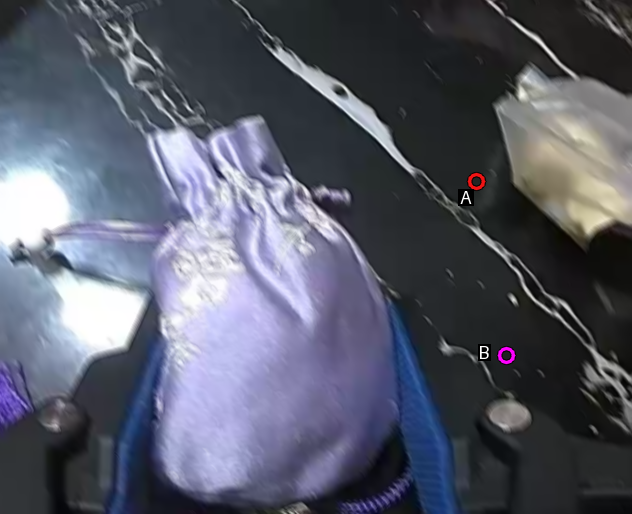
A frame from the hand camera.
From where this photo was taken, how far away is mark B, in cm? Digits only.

14.2

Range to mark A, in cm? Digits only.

16.2

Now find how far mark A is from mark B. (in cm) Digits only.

5.2

